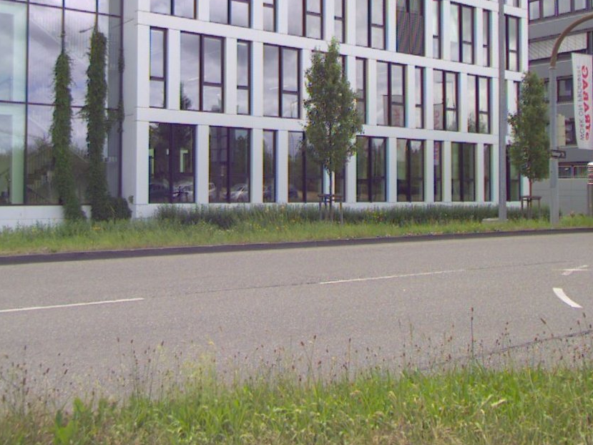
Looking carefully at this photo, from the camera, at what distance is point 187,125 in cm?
3275

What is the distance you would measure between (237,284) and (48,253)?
3.59 meters

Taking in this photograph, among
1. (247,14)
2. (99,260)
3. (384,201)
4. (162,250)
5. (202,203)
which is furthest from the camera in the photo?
(384,201)

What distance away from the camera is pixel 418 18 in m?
35.7

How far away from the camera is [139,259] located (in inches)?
436

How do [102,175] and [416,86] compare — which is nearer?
[102,175]

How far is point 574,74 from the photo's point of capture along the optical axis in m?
32.5

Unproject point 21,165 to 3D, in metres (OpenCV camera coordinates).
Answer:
(-9.80, -1.90, 24.02)

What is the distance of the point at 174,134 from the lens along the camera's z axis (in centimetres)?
3235

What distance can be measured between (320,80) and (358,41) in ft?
31.0

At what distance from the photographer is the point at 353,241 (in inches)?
578

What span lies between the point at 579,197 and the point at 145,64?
34.2 m

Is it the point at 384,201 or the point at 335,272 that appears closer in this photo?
the point at 335,272

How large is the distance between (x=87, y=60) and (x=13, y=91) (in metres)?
3.00

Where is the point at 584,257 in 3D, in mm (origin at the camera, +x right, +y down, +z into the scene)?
(5051, 561, 13354)

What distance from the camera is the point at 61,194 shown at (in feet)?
81.6

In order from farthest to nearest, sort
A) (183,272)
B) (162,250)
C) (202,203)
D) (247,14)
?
1. (247,14)
2. (202,203)
3. (162,250)
4. (183,272)

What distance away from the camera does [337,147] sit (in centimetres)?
2395

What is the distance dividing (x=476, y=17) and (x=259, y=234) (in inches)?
1129

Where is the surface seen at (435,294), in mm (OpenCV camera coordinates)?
(1687, 838, 9109)

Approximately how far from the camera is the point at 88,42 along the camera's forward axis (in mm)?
25671

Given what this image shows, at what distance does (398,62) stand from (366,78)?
9.18 feet

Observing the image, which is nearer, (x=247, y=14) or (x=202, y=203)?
(x=202, y=203)
